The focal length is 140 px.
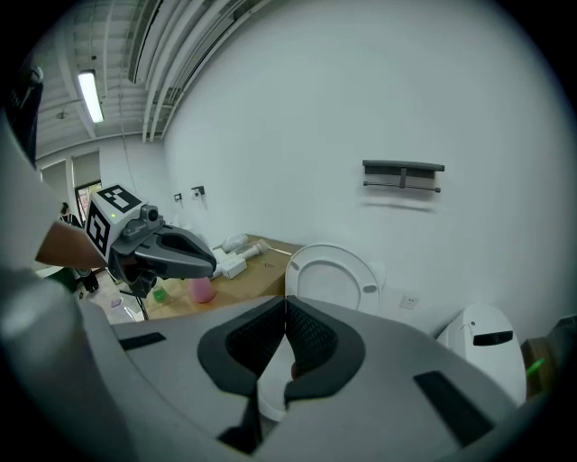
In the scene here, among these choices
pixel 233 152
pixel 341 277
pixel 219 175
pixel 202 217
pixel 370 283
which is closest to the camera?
pixel 370 283

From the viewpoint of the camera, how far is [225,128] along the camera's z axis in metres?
0.905

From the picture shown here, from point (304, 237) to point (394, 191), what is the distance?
52.0 centimetres

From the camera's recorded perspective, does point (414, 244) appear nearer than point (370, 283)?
No

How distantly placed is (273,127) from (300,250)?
703 millimetres

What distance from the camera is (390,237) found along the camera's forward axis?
52.5 cm

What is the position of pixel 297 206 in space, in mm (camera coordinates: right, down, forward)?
(50, -131, 763)

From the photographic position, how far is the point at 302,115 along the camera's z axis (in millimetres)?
571

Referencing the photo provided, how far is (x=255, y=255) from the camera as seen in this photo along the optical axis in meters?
0.777

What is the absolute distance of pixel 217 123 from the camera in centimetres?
94.4

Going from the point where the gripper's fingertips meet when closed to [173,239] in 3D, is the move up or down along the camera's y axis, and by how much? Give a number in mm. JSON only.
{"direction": "up", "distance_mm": 37}

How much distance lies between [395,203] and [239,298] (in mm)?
731

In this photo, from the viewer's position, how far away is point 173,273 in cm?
13.3

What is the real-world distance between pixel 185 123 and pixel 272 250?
2157mm

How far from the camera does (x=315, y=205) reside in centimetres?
69.7

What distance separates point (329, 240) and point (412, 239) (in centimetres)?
39.9

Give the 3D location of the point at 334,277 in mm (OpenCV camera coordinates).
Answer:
(164, 169, 452)

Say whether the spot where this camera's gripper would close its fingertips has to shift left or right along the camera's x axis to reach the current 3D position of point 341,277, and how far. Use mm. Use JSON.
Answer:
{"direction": "right", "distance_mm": 189}

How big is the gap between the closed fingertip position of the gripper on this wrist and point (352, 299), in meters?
0.448

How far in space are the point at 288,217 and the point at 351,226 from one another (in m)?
0.371

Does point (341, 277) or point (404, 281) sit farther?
point (404, 281)

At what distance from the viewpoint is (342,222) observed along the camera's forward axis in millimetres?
641

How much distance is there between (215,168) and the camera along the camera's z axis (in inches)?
44.74

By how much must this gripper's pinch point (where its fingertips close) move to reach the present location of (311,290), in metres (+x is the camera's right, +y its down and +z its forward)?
(0.104, 0.200, 0.430)

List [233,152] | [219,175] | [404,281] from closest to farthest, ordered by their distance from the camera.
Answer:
[404,281] < [233,152] < [219,175]

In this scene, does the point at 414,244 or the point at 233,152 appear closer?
the point at 414,244

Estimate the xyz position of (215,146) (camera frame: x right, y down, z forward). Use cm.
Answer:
(-67.5, -76.3, 105.7)
